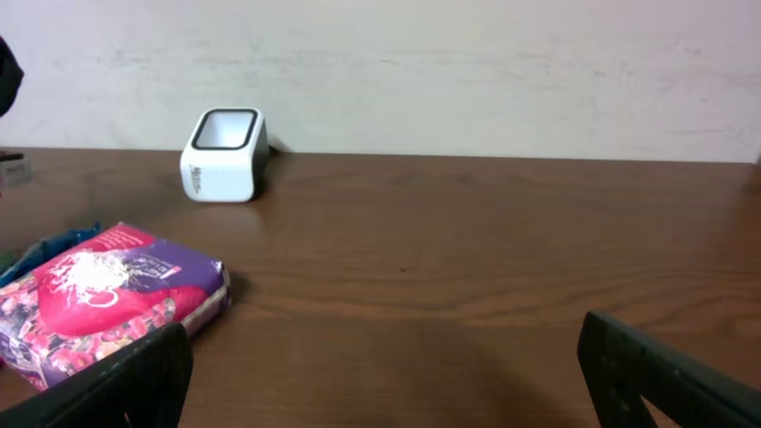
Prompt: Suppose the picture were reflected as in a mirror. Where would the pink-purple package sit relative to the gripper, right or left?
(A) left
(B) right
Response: B

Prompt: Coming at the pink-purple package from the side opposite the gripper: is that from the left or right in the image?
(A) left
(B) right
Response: A

